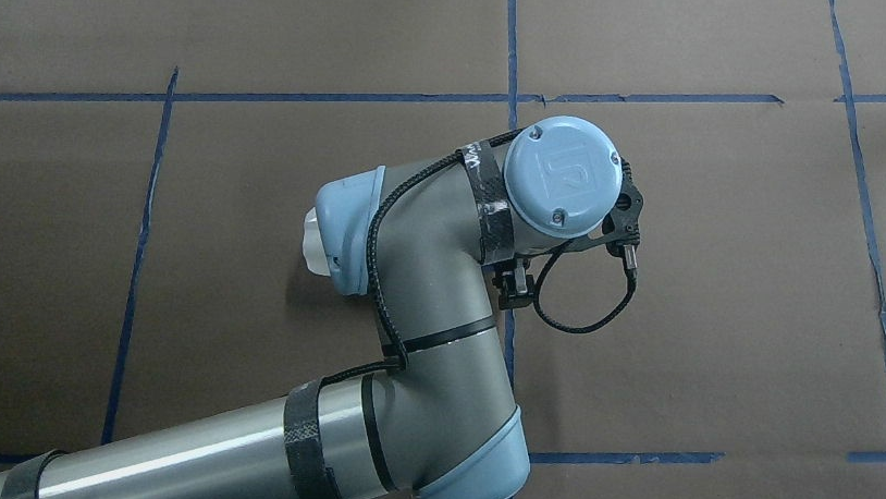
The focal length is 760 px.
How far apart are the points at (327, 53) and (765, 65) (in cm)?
52.9
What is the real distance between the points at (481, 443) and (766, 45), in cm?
65.4
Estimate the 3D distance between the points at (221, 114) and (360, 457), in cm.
56.3
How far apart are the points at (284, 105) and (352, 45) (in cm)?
11.0
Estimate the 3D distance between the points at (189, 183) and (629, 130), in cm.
50.4
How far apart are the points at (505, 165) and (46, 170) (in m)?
0.645
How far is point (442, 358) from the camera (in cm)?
46.3
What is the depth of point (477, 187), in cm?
48.1
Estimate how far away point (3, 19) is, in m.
0.930
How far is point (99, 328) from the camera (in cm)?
79.6
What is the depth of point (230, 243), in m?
0.830
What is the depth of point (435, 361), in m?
0.463
